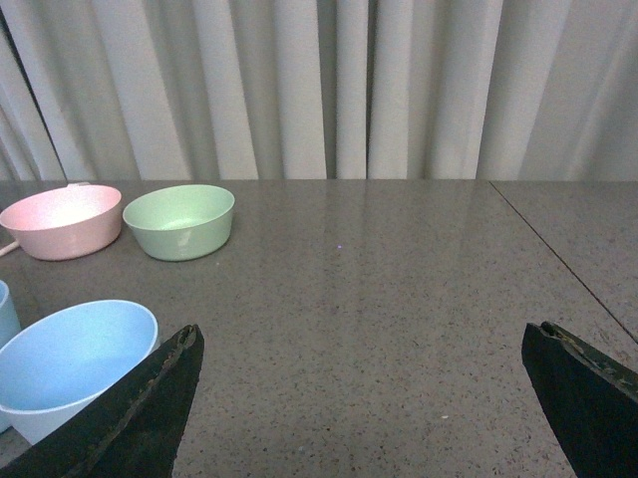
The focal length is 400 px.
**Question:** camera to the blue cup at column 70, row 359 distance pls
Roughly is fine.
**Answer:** It's 9 in away.

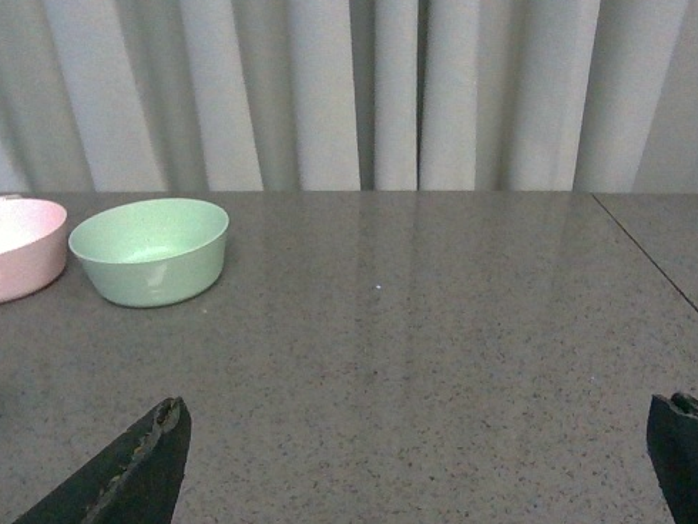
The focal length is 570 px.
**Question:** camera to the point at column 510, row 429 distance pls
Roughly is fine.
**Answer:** It's 12 in away.

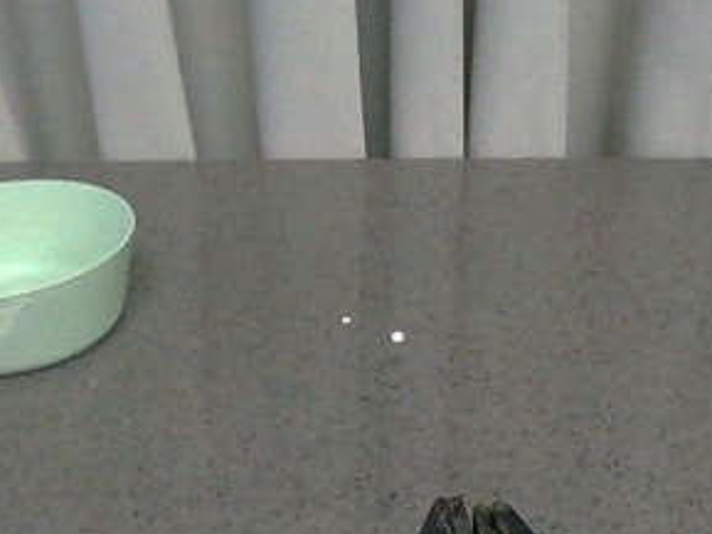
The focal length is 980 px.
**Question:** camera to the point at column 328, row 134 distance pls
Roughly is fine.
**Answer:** It's 25 in away.

